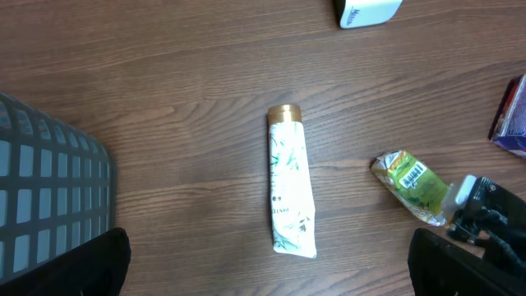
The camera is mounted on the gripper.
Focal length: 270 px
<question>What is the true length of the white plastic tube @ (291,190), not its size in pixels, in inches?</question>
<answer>7.9</answer>
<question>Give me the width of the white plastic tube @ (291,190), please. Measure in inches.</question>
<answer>2.1</answer>
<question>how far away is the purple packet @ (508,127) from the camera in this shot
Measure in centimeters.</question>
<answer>40.3</answer>
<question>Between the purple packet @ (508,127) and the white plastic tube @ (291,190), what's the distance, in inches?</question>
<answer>13.8</answer>
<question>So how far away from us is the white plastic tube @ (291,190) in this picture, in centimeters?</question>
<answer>35.6</answer>
